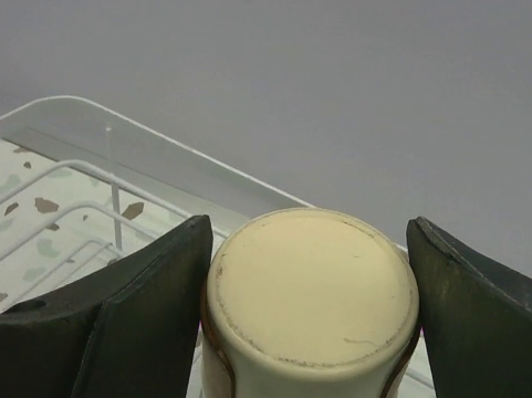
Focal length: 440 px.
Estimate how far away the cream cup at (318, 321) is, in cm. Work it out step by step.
True size ≈ 5.3 cm
Endpoints: (202, 321), (416, 321)
Size in the image = 416 - 202 = 214 px
Distance from the camera = focal length × true size / size in the image = 440 × 5.3 / 214 = 10.9 cm
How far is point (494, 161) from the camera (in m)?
0.24
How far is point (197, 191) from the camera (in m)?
0.34
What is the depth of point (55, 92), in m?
0.36
